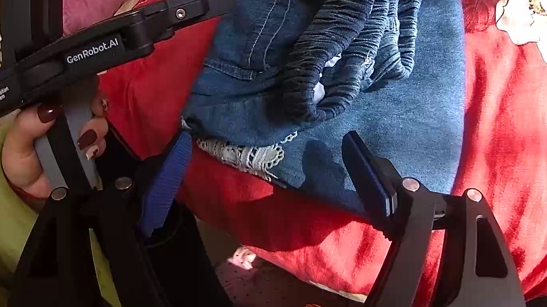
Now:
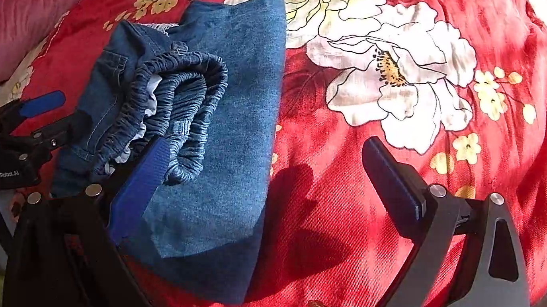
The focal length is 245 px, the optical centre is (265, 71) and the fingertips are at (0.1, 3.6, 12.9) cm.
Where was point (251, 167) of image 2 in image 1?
[453, 70]
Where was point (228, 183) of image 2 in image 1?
[433, 87]
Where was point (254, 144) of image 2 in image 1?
[453, 49]
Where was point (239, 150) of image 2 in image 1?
[439, 55]
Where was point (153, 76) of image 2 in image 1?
out of view
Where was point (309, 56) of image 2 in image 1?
out of view
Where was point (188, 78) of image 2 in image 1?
out of view
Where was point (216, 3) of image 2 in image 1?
out of view
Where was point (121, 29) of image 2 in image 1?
out of view
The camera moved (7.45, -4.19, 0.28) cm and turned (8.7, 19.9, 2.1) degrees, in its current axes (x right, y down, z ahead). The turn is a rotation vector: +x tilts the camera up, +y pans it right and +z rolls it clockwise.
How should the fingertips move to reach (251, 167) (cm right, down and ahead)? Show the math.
In image 1: (453, 70)
Lens distortion: too large to triangulate
Depth ≈ 14.0 cm
Right of the camera ≈ -0.9 cm
Down from the camera ≈ 5.8 cm
Offset = (right, down, depth) - fingertips = (-0.9, 5.8, 14.0) - (0.1, 3.6, 12.9) = (-1.0, 2.2, 1.1) cm
If I closed now, would that point be between the fingertips? no
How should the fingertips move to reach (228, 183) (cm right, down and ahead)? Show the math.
In image 1: (433, 87)
Lens distortion: too large to triangulate
Depth ≈ 13.9 cm
Right of the camera ≈ -2.3 cm
Down from the camera ≈ 6.9 cm
Offset = (right, down, depth) - fingertips = (-2.3, 6.9, 13.9) - (0.1, 3.6, 12.9) = (-2.4, 3.3, 1.0) cm
If I closed now, would that point be between the fingertips? no
